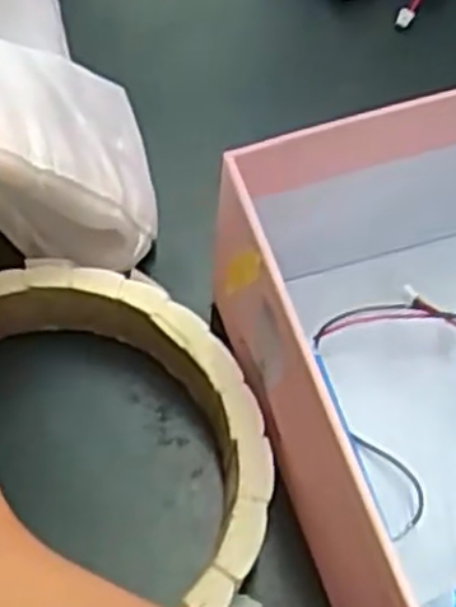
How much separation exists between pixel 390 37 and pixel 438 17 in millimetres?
17

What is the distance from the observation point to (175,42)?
289 millimetres

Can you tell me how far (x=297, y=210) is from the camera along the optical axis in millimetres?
215

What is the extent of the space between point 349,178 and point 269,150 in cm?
2.7

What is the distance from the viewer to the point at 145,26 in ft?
0.955

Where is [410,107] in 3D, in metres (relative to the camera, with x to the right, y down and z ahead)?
(0.038, -0.041, 0.199)

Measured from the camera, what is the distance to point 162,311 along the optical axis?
8.48 inches

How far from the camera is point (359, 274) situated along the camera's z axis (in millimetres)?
249

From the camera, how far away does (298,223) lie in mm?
220

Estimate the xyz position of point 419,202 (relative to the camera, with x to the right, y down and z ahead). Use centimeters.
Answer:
(4.7, -2.5, 23.1)

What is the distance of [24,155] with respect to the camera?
0.193 m

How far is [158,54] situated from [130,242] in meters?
0.088

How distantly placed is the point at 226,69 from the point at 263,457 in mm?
145

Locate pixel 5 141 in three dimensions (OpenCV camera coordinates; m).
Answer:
(-0.044, -0.032, 0.187)

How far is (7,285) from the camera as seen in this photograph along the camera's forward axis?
217 millimetres

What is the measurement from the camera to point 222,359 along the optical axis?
0.210 meters
